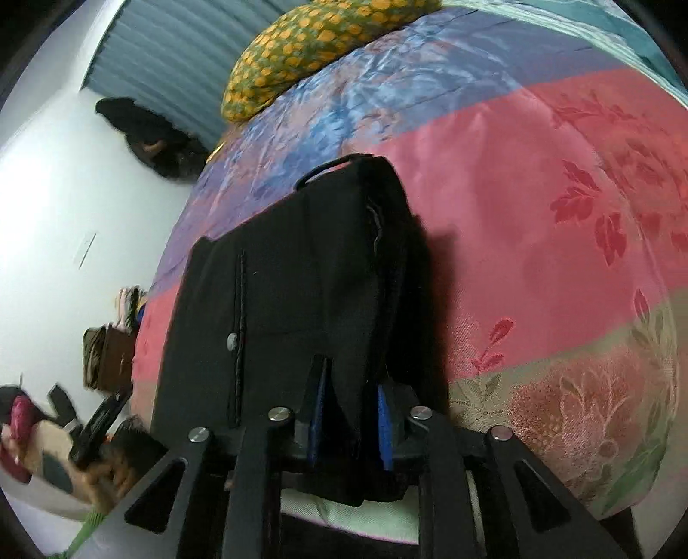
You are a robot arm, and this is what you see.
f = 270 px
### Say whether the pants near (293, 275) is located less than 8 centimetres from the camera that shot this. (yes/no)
no

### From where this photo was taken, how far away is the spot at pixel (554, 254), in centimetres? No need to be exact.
11 centimetres

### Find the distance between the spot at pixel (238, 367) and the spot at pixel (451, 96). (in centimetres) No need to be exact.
33 centimetres

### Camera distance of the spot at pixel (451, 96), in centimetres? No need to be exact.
22 centimetres

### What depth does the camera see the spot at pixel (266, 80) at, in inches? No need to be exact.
26 inches

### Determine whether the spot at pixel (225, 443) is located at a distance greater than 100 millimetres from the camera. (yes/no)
no

